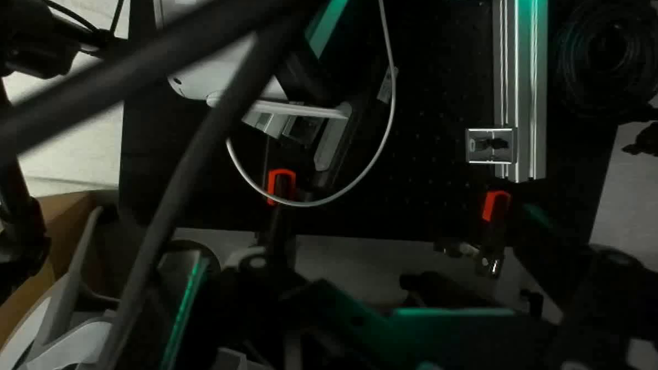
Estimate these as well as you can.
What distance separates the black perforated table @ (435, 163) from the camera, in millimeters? 474 millimeters
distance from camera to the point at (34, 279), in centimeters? 82.0 centimeters
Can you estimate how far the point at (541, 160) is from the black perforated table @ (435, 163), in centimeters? 11.8 centimeters
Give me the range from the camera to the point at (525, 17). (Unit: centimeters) 42.1 centimeters
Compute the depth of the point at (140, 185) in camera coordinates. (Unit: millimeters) 407 millimeters
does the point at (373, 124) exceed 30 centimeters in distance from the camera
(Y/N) Y
